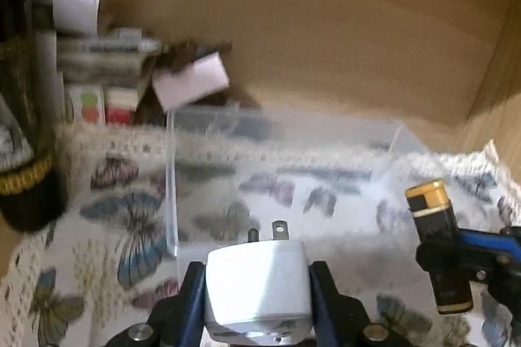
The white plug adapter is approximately 0.035 metres in width.
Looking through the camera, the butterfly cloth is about 0.249 metres away.
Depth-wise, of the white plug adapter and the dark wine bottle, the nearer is the white plug adapter.
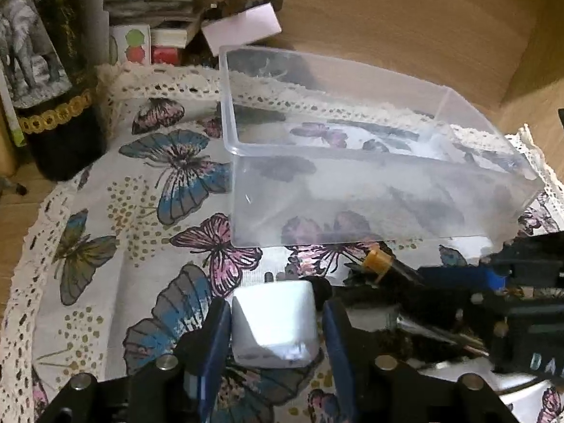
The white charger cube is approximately 0.032 metres in width.
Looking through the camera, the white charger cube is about 0.099 metres away.
